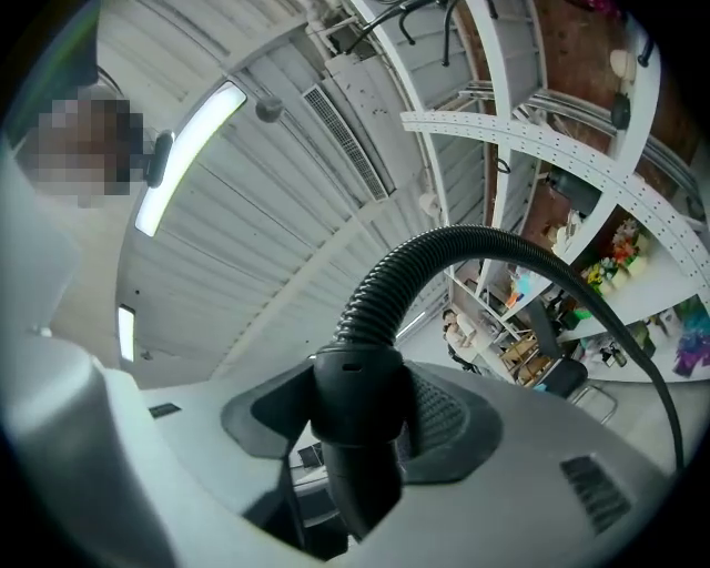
Q1. Which is nearer in depth, the point at (220, 158) or the point at (316, 125)?
A1. The point at (220, 158)

Q2. Is the point at (227, 243) more distant from the camera than 7.1ft? (Y/N)
A2. N

Q3. What depth would a depth sensor at the camera report for the point at (330, 164)?
A3. 5.1ft

Q4. Estimate how far from the lens the point at (315, 261) is.
A4. 6.9ft

Q5. Which is nearer to the camera, would you say: the point at (286, 155) or the point at (267, 298)?
A5. The point at (286, 155)

